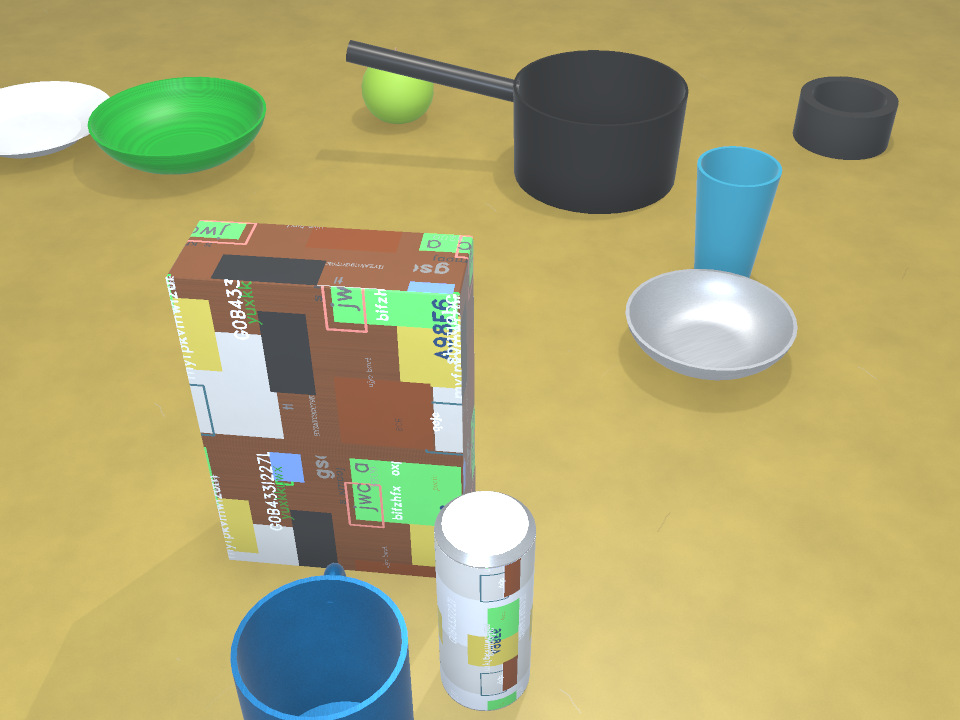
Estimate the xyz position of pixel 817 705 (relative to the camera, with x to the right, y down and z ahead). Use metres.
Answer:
(0.196, 0.201, 0.629)

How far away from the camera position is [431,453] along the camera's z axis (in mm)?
632

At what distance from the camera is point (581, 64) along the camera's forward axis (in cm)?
112.6

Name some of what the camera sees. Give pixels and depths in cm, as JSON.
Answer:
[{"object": "can", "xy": [485, 598], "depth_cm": 55.8}, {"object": "box", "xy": [330, 387], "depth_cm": 60.8}]

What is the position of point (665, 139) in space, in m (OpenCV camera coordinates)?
(0.175, -0.208, 1.024)

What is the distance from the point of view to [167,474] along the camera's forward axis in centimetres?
77.7

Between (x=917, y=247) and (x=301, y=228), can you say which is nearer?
(x=301, y=228)

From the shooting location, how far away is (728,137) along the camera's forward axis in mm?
1172

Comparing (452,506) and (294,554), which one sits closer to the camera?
(452,506)

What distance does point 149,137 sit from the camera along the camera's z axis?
1164 millimetres

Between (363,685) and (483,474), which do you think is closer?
(363,685)

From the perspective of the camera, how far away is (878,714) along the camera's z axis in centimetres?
62.4

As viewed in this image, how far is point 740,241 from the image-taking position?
2.992 ft

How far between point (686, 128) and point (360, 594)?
786mm

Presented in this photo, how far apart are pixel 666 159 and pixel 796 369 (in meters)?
0.277

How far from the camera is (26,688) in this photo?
2.099ft

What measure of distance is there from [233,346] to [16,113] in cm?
77.1

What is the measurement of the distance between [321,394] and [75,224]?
54.2 cm
